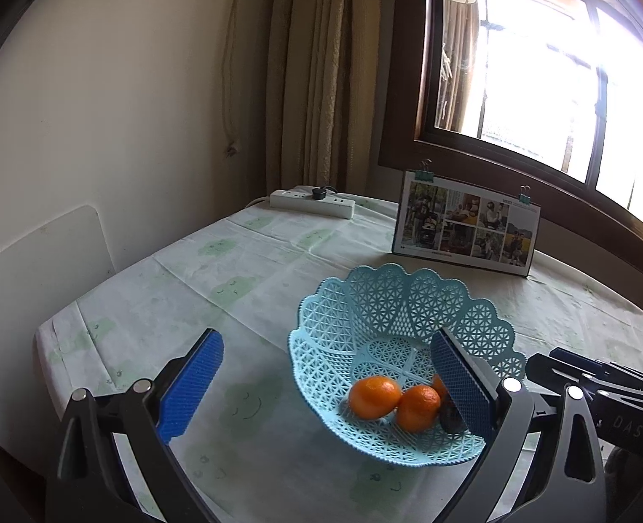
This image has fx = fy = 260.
(1) Give a pixel on the basket, and its distance along the optical axis in inches.
Solution: <391, 286>, 11.1 inches
(2) For the log: distance between the dark fruit located at <452, 417> and the surface at <310, 169>, in inches?
Solution: 31.5 inches
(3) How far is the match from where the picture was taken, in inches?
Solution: no match in view
